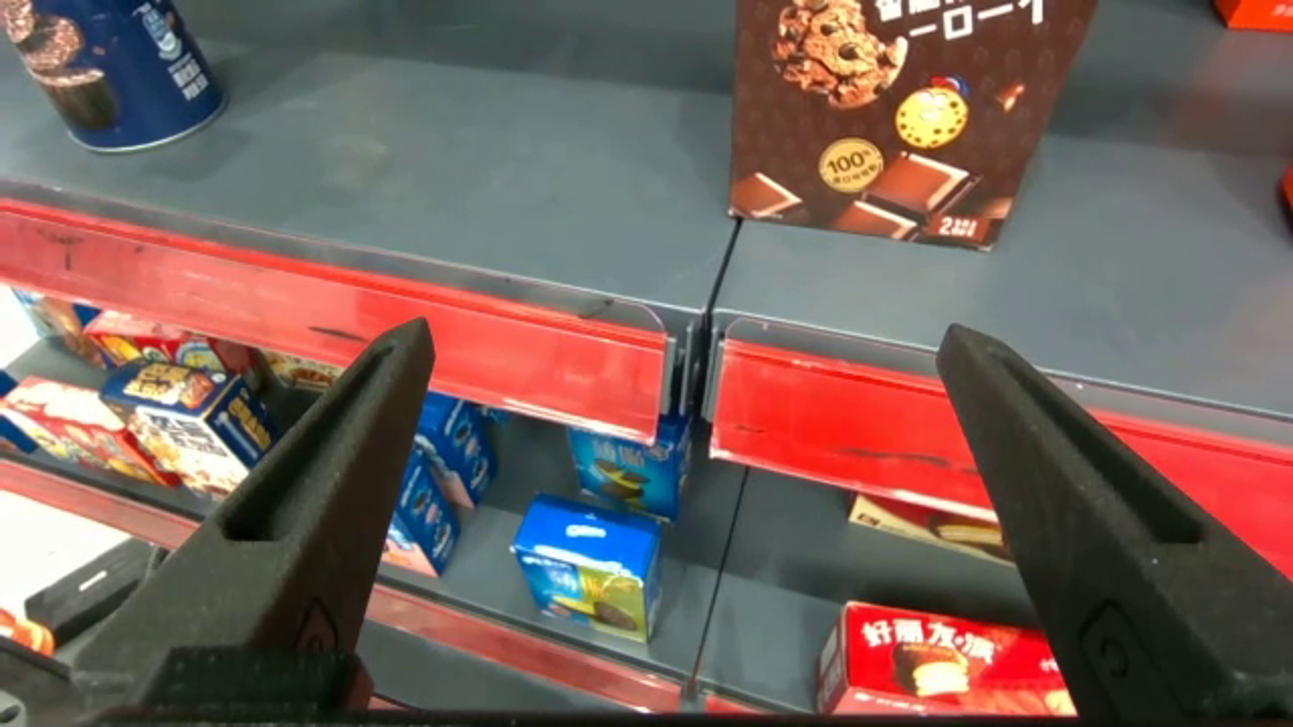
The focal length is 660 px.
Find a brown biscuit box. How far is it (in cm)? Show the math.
Pixel: (900, 89)
Opposite edges: (736, 110), (1045, 124)
Span in pixels = √((1045 − 736)² + (124 − 110)²) = 309 px
True span ≈ 9.1 cm
Distance = focal length × true span / span in pixels = 660 × 9.1 / 309 = 19.4 cm
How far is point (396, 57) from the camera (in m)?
0.344
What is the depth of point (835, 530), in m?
0.563
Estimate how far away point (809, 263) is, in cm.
22.6
